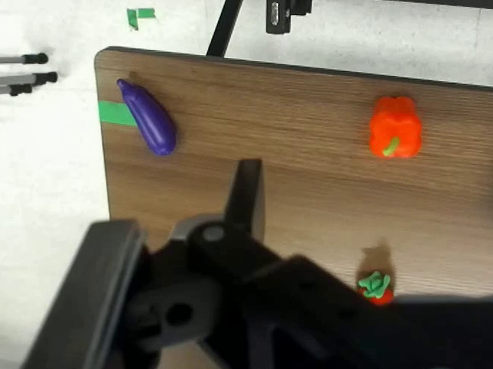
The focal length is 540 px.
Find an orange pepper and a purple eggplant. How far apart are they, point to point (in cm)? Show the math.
Orange pepper: pixel (396, 123), depth: about 46.8 cm
Purple eggplant: pixel (156, 127), depth: about 54.5 cm
Gap across the image: about 23.0 cm
Depth gap = 54.5 - 46.8 = 7.7 cm
Distance = sqrt(gap across the image^2 + depth gap^2) = sqrt(23.0^2 + 7.7^2) = 24.3 cm
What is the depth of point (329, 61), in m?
1.250
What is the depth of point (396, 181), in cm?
55.5
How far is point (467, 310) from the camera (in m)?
0.095
